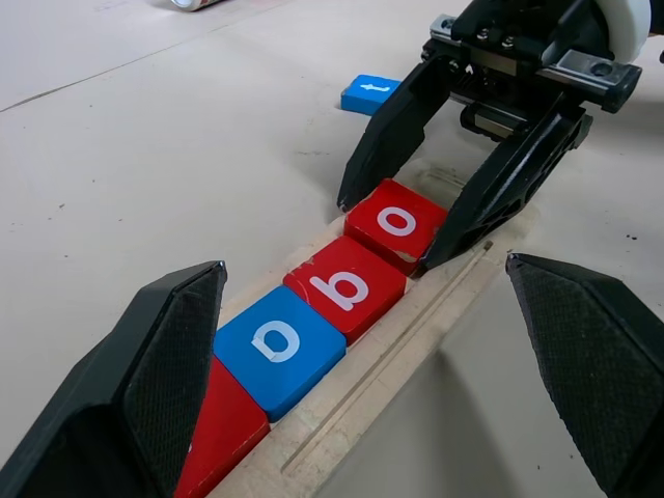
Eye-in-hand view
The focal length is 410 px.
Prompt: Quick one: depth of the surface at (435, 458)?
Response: It's about 10.8 cm away.

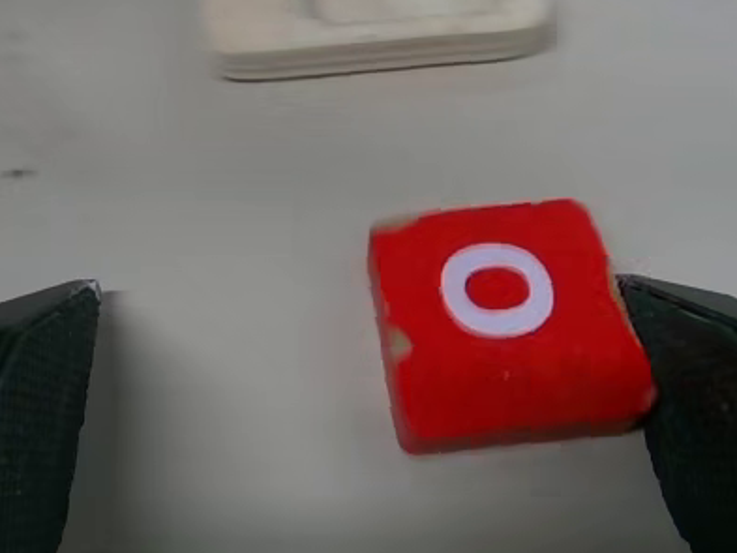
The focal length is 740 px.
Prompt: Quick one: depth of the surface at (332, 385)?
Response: It's about 10.1 cm away.

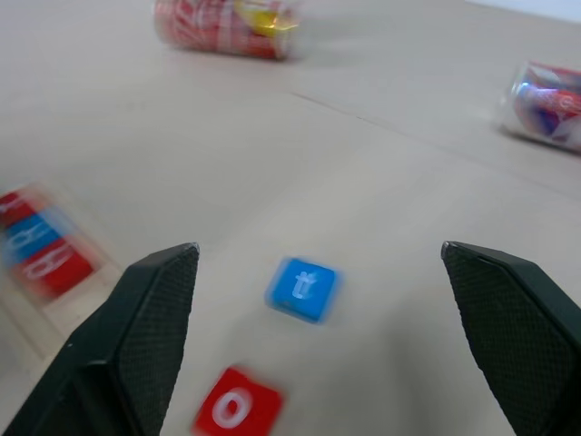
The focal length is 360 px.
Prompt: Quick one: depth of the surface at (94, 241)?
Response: It's about 22.1 cm away.

